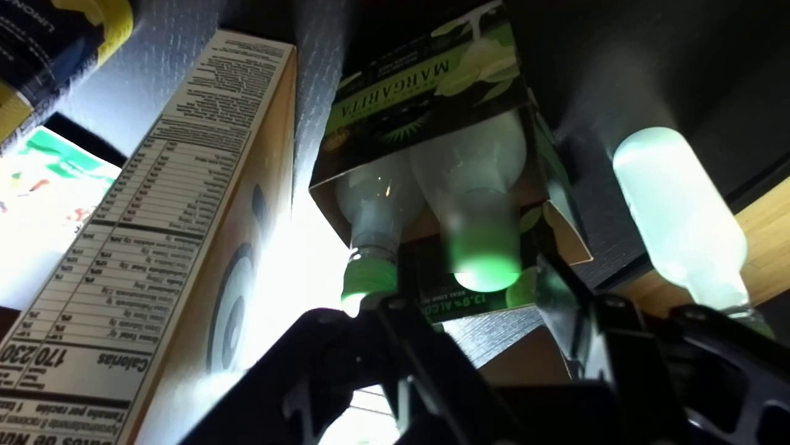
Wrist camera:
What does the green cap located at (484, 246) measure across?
1.0 inches
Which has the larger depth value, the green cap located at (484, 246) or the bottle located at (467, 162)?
the bottle
